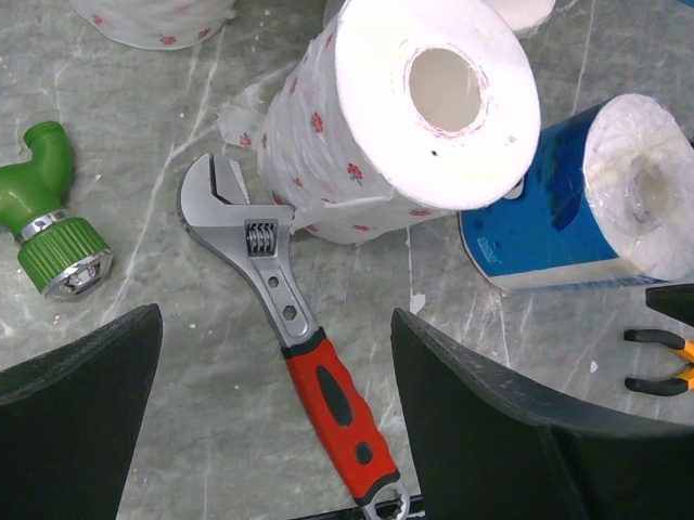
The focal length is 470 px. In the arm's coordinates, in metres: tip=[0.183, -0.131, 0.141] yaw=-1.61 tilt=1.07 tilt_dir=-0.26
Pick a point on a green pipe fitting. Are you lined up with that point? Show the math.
Green pipe fitting: at (12, 197)
Where the gripper would land, going straight down: (195, 322)
Offset right in the picture ≈ -0.094 m
Offset up in the picture ≈ 0.056 m
Picture right, in the arm's axes = (cos(yaw), sin(yaw)) = (cos(-1.61), sin(-1.61)) = (-0.039, -0.999)
Picture up, in the arm's axes = (-sin(yaw), cos(yaw)) = (0.999, -0.039)
Move = offset right * picture right + offset up * picture up = -0.094 * (-0.039, -0.999) + 0.056 * (0.999, -0.039) = (0.060, 0.092) m
Target = tip + move = (0.183, -0.131) + (0.060, 0.092) = (0.243, -0.039) m
Length of the move = sqrt(0.060^2 + 0.092^2) = 0.110 m
Lined up (within 0.02 m)? 0.110 >= 0.02, so no
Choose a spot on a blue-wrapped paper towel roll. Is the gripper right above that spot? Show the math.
Blue-wrapped paper towel roll: at (603, 224)
Where the gripper would land, going straight down: (195, 322)
Offset right in the picture ≈ 0.195 m
Offset up in the picture ≈ 0.055 m
Picture right, in the arm's axes = (cos(yaw), sin(yaw)) = (cos(-1.61), sin(-1.61)) = (-0.039, -0.999)
Picture up, in the arm's axes = (-sin(yaw), cos(yaw)) = (0.999, -0.039)
Move = offset right * picture right + offset up * picture up = 0.195 * (-0.039, -0.999) + 0.055 * (0.999, -0.039) = (0.047, -0.197) m
Target = tip + move = (0.183, -0.131) + (0.047, -0.197) = (0.230, -0.328) m
Length of the move = sqrt(0.047^2 + (-0.197)^2) = 0.203 m
Lined up (within 0.02 m)? 0.203 >= 0.02, so no
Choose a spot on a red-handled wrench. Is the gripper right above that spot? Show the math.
Red-handled wrench: at (242, 230)
Where the gripper would land, going straight down: (195, 322)
Offset right in the picture ≈ 0.022 m
Offset up in the picture ≈ 0.054 m
Picture right, in the arm's axes = (cos(yaw), sin(yaw)) = (cos(-1.61), sin(-1.61)) = (-0.039, -0.999)
Picture up, in the arm's axes = (-sin(yaw), cos(yaw)) = (0.999, -0.039)
Move = offset right * picture right + offset up * picture up = 0.022 * (-0.039, -0.999) + 0.054 * (0.999, -0.039) = (0.053, -0.024) m
Target = tip + move = (0.183, -0.131) + (0.053, -0.024) = (0.236, -0.155) m
Length of the move = sqrt(0.053^2 + (-0.024)^2) = 0.058 m
Lined up (within 0.02 m)? 0.058 >= 0.02, so no
